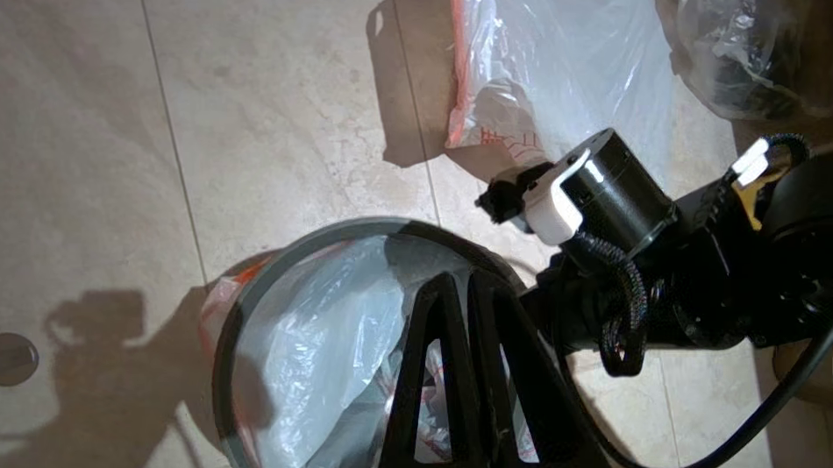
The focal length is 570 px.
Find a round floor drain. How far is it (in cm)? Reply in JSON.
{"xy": [8, 353], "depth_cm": 64.0}
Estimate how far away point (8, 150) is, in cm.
64.7
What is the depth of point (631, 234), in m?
0.278
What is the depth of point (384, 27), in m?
0.758
